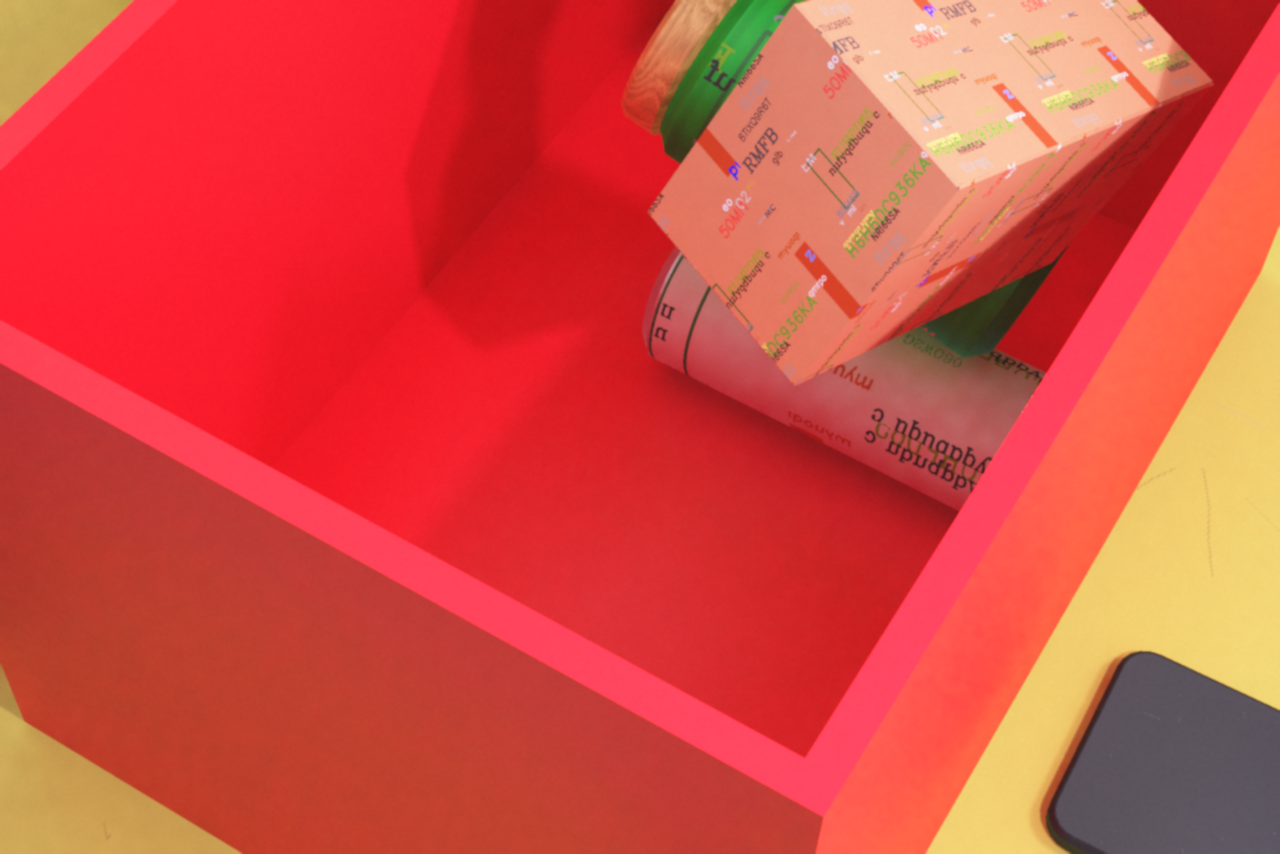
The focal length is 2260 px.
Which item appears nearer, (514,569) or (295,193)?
(295,193)

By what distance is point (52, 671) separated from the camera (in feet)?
2.148

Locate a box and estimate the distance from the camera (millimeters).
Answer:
[915, 160], 537 millimeters

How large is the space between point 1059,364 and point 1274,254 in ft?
1.120

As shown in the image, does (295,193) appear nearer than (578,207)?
Yes

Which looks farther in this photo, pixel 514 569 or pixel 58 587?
pixel 514 569

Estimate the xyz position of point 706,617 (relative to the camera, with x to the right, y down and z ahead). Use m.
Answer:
(0.021, 0.062, 0.731)

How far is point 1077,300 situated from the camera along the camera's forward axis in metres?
0.812

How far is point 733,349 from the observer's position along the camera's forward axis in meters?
0.745

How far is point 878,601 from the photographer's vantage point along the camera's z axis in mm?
737

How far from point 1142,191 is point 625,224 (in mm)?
187

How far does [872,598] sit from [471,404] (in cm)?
15.3

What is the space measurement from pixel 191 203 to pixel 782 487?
23.1 cm

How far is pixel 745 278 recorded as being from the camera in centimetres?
58.2

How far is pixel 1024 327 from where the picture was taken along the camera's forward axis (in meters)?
0.804

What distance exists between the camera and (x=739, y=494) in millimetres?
759

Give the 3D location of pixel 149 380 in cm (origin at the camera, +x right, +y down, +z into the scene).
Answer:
(-14.3, -1.4, 65.8)

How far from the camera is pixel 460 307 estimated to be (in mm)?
802
